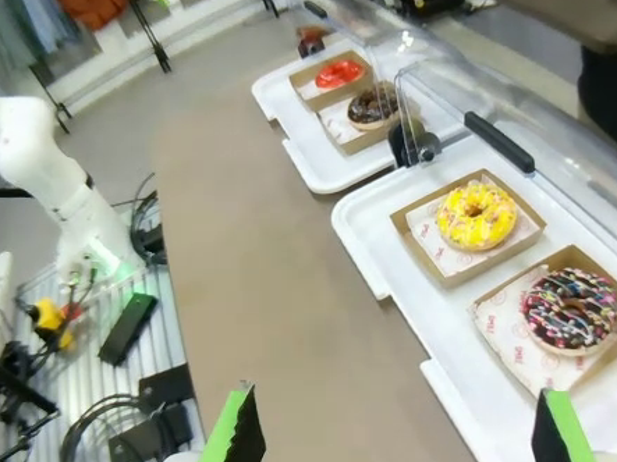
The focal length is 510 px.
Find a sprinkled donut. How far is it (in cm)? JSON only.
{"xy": [573, 308], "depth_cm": 45.3}
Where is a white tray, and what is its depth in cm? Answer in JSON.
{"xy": [489, 407], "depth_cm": 45.2}
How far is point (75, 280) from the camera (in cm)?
91.6
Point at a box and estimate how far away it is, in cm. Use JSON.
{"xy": [449, 266], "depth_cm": 57.2}
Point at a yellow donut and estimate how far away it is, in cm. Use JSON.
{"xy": [477, 214], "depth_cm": 58.3}
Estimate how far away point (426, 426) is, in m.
0.463
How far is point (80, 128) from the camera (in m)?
3.365
